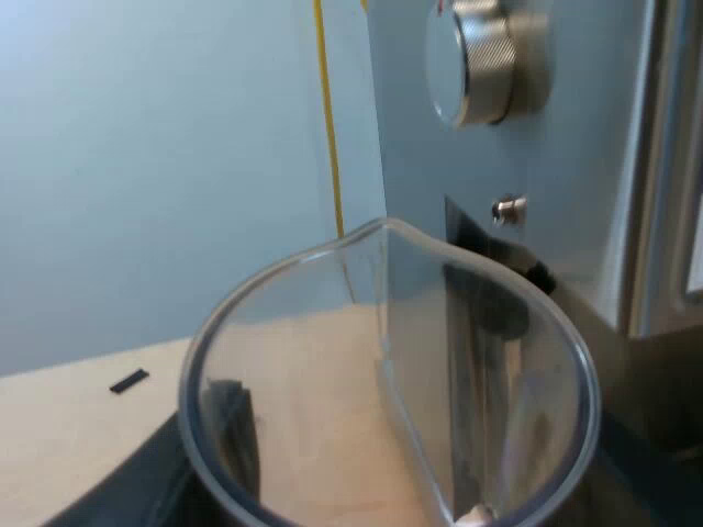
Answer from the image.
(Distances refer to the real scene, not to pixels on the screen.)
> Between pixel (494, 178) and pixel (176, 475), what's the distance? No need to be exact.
approx. 16 centimeters
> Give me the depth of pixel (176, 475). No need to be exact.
approx. 8 centimeters
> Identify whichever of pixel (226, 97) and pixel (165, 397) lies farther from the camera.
pixel (226, 97)
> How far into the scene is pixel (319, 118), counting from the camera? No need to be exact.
approx. 101 centimeters
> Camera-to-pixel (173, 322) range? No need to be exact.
approx. 106 centimeters
